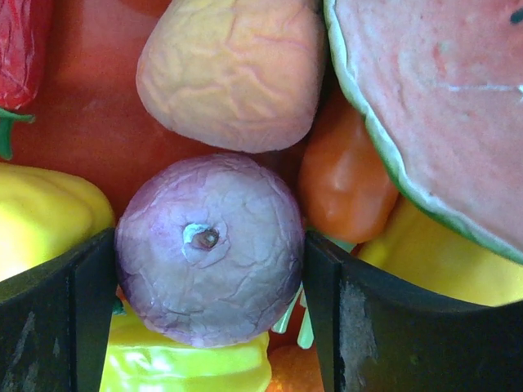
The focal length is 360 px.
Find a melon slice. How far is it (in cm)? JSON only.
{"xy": [450, 65], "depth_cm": 8.7}
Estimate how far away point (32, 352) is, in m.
0.079
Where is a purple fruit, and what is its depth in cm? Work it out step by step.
Location: (209, 236)
Edges: (202, 157), (219, 346)
Span in the image = sqrt((219 - 202)**2 + (346 - 157)**2) = 190 px
Actual span ~ 6.7 cm
Depth = focal length * actual span / span in the image = 360 * 6.7 / 190 = 12.7 cm
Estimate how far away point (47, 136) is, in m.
0.159
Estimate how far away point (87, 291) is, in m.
0.109
